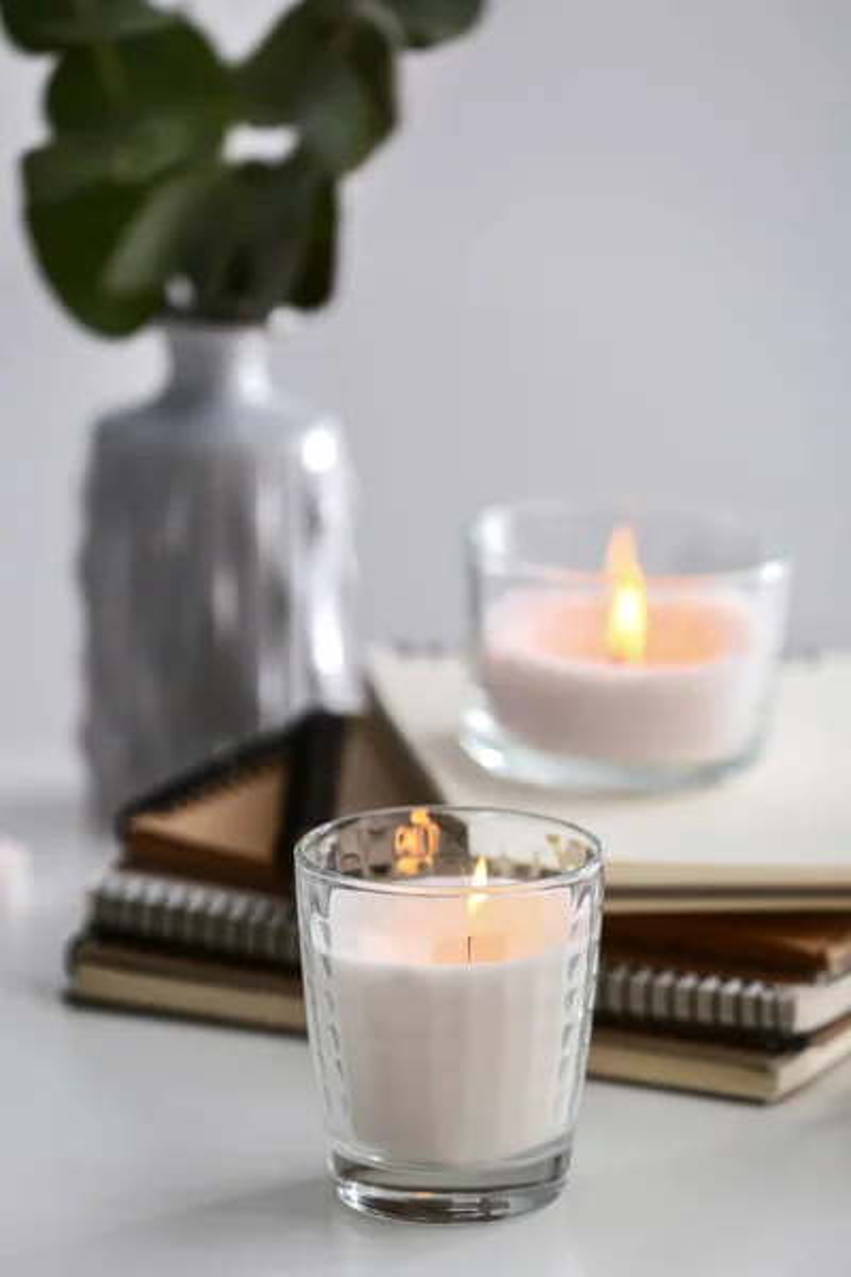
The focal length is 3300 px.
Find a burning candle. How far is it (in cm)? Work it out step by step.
Pixel: (454, 997)
Edges: (424, 1188), (475, 814)
Apparent span = √((475 − 424)² + (1188 − 814)²) = 377 px
Physical span ≈ 8.8 cm
Distance from the camera = focal length × physical span / apparent span = 3300 × 8.8 / 377 = 77.0 cm
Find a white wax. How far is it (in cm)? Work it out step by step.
Pixel: (626, 697)
Edges: (481, 669), (764, 688)
Apparent span = √((764 − 481)² + (688 − 669)²) = 284 px
Physical span ≈ 8.1 cm
Distance from the camera = focal length × physical span / apparent span = 3300 × 8.1 / 284 = 94.1 cm
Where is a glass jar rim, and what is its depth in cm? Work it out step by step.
Pixel: (624, 513)
Edges: (466, 526), (790, 556)
Apparent span = √((790 − 466)² + (556 − 526)²) = 325 px
Physical span ≈ 9.8 cm
Distance from the camera = focal length × physical span / apparent span = 3300 × 9.8 / 325 = 99.5 cm
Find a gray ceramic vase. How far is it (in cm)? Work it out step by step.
Pixel: (209, 567)
Edges: (103, 822), (252, 333)
Apparent span = √((252 − 103)² + (822 − 333)²) = 511 px
Physical span ≈ 16.6 cm
Distance from the camera = focal length × physical span / apparent span = 3300 × 16.6 / 511 = 107.2 cm
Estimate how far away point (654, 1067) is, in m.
0.851
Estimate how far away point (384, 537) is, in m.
1.384
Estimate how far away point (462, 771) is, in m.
0.942
